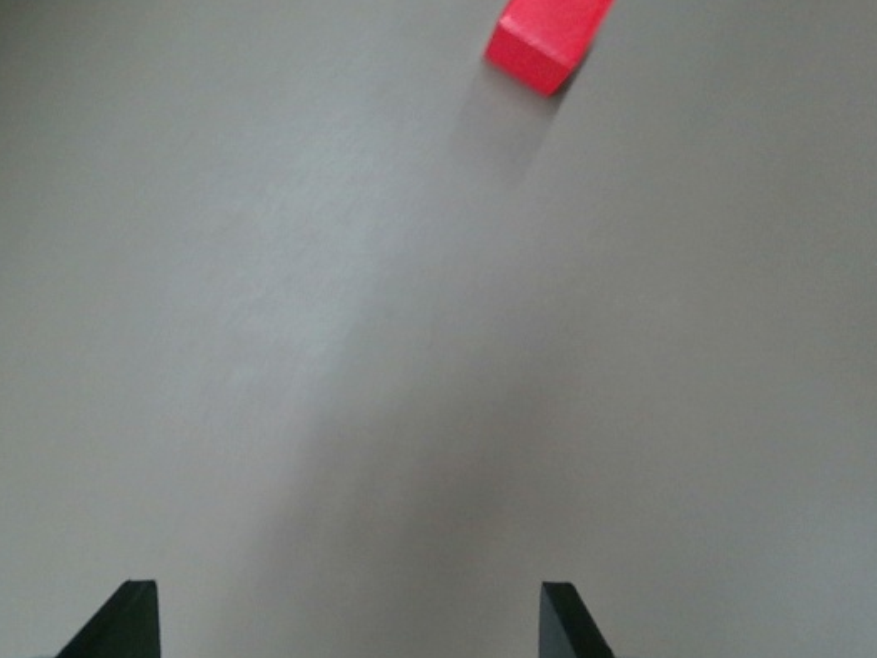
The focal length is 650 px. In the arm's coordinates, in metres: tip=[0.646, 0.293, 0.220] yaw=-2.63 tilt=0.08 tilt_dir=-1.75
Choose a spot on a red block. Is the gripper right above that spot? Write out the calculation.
Red block: at (555, 12)
Where the gripper would land: (356, 447)
Gap right in the image ≈ 0.112 m
Gap up in the image ≈ 0.239 m
Image right, in the arm's axes = (cos(yaw), sin(yaw)) = (cos(-2.63), sin(-2.63)) = (-0.872, -0.490)
Image up, in the arm's axes = (-sin(yaw), cos(yaw)) = (0.490, -0.872)
Move = gap right × image right + gap up × image up = 0.112 × (-0.872, -0.490) + 0.239 × (0.490, -0.872) = (0.019, -0.263) m
Goal = tip + move = (0.646, 0.293) + (0.019, -0.263) = (0.665, 0.030) m
Length of the move = √(0.019² + (-0.263)²) = 0.264 m
Lined up (within 0.02 m)? 0.264 ≥ 0.02, so no
